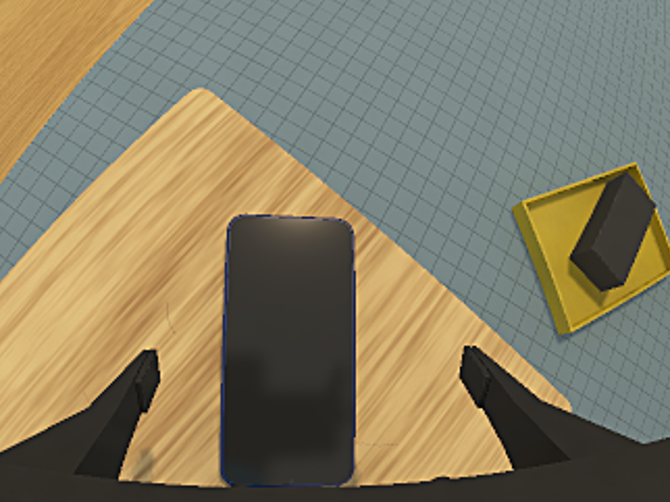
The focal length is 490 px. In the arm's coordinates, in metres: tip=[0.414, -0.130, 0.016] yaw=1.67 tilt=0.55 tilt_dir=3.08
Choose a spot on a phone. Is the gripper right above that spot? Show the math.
Phone: at (288, 353)
Going straight down, the gripper lands at: (283, 368)
Error right in the picture ≈ 0.003 m
Error up in the picture ≈ 0.008 m
Picture right, in the arm's axes = (cos(yaw), sin(yaw)) = (cos(1.67), sin(1.67)) = (-0.099, 0.995)
Picture up, in the arm's axes = (-sin(yaw), cos(yaw)) = (-0.995, -0.099)
Move = error right * picture right + error up * picture up = 0.003 * (-0.099, 0.995) + 0.008 * (-0.995, -0.099) = (-0.008, 0.002) m
Goal = tip + move = (0.414, -0.130) + (-0.008, 0.002) = (0.406, -0.128) m
Distance to move = sqrt((-0.008)^2 + 0.002^2) = 0.008 m
Lined up (within 0.02 m)? 0.008 < 0.02, so yes
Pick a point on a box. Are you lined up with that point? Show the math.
Box: at (614, 234)
Going straight down, the gripper lands at: (283, 368)
Error right in the picture ≈ 0.218 m
Error up in the picture ≈ 0.074 m
Picture right, in the arm's axes = (cos(yaw), sin(yaw)) = (cos(1.67), sin(1.67)) = (-0.099, 0.995)
Picture up, in the arm's axes = (-sin(yaw), cos(yaw)) = (-0.995, -0.099)
Move = error right * picture right + error up * picture up = 0.218 * (-0.099, 0.995) + 0.074 * (-0.995, -0.099) = (-0.095, 0.210) m
Goal = tip + move = (0.414, -0.130) + (-0.095, 0.210) = (0.319, 0.080) m
Distance to move = sqrt((-0.095)^2 + 0.210^2) = 0.230 m
Lined up (within 0.02 m)? 0.230 >= 0.02, so no
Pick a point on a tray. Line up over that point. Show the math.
Tray: at (562, 238)
Going straight down, the gripper lands at: (283, 368)
Error right in the picture ≈ 0.192 m
Error up in the picture ≈ 0.077 m
Picture right, in the arm's axes = (cos(yaw), sin(yaw)) = (cos(1.67), sin(1.67)) = (-0.099, 0.995)
Picture up, in the arm's axes = (-sin(yaw), cos(yaw)) = (-0.995, -0.099)
Move = error right * picture right + error up * picture up = 0.192 * (-0.099, 0.995) + 0.077 * (-0.995, -0.099) = (-0.096, 0.183) m
Goal = tip + move = (0.414, -0.130) + (-0.096, 0.183) = (0.318, 0.053) m
Distance to move = sqrt((-0.096)^2 + 0.183^2) = 0.207 m
Lined up already (within 0.02 m)? 0.207 >= 0.02, so no
